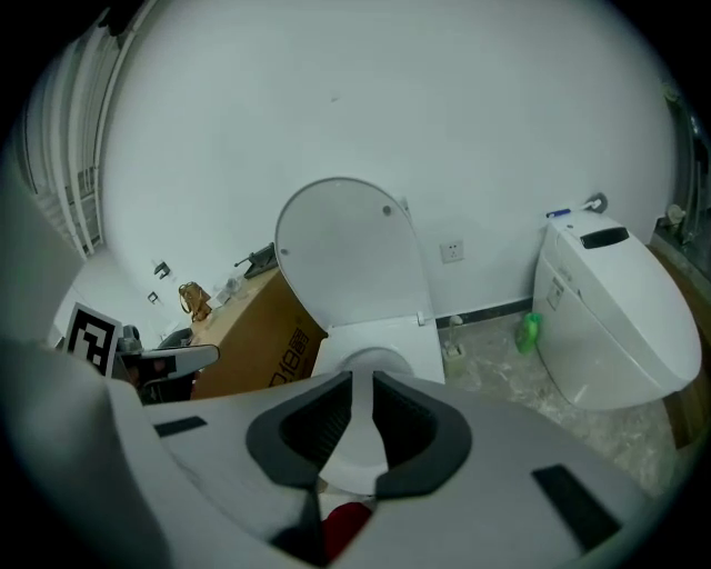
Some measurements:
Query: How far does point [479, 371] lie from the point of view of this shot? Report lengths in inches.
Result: 23in
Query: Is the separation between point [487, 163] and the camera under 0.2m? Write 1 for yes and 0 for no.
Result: 0
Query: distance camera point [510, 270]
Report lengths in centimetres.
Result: 56cm
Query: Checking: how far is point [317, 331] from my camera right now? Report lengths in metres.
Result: 0.68m
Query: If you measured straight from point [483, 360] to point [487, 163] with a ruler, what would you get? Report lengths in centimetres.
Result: 76cm
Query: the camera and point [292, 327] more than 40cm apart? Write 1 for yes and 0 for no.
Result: 1
